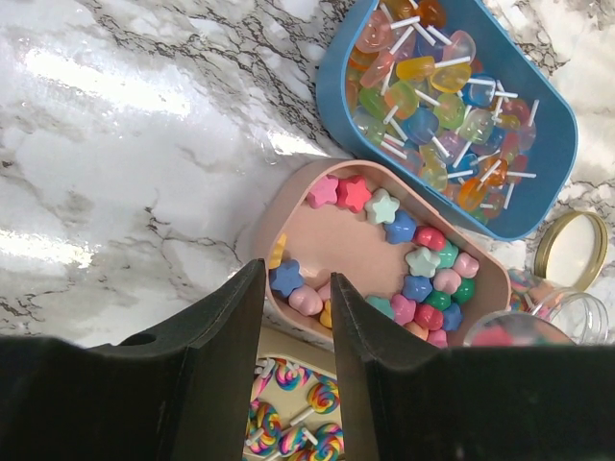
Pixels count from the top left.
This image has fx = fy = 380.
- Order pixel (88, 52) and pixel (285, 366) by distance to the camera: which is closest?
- pixel (88, 52)
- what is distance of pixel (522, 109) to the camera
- ~0.262 m
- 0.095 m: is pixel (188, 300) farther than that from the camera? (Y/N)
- Y
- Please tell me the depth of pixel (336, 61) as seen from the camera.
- ~0.192 m
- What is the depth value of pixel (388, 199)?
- ~0.243 m
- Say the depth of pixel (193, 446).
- ~0.070 m
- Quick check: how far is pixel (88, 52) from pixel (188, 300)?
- ~0.141 m
